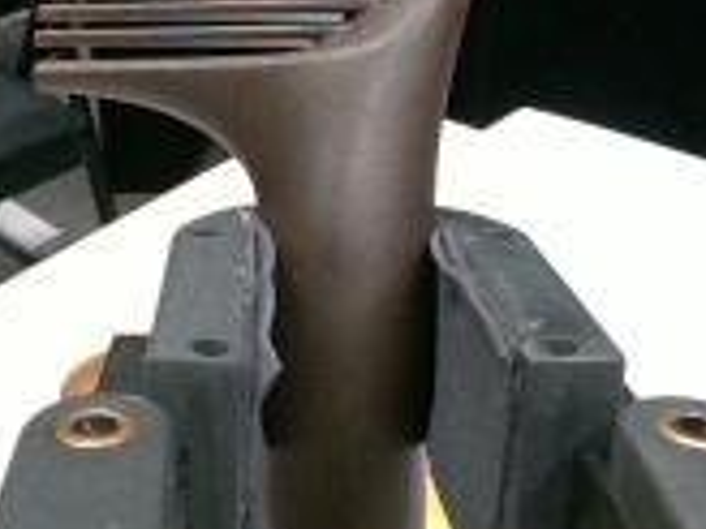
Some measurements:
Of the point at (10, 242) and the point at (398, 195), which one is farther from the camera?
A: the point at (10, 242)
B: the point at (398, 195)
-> A
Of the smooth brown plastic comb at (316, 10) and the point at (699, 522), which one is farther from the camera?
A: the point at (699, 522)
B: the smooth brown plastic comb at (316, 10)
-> B
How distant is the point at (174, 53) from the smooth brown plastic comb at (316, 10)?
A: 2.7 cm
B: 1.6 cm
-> B
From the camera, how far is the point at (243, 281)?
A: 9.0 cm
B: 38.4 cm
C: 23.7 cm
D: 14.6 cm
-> A
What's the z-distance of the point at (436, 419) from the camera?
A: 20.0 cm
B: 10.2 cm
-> B
